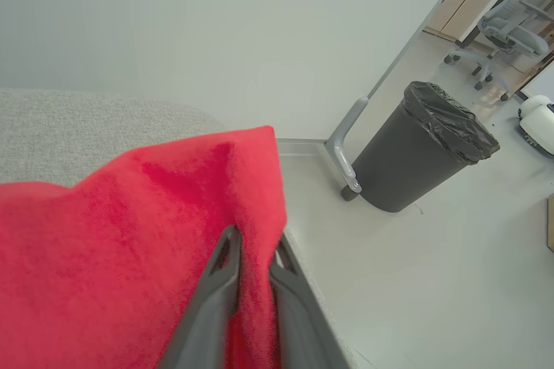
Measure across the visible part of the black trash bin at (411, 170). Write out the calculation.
True span ~ 37.8 cm
Edge pixels: (382, 209), (462, 106)
Span in pixels = sqrt((462 - 382)**2 + (209 - 106)**2) = 130 px
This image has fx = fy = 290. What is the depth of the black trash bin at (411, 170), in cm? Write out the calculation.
Depth = focal length * true span / span in pixels = 290 * 37.8 / 130 = 84.3 cm
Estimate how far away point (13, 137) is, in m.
0.211
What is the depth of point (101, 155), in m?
0.229
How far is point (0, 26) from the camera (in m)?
0.405
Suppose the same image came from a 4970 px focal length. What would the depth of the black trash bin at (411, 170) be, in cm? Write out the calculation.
Depth = focal length * true span / span in pixels = 4970 * 37.8 / 130 = 1445.1 cm
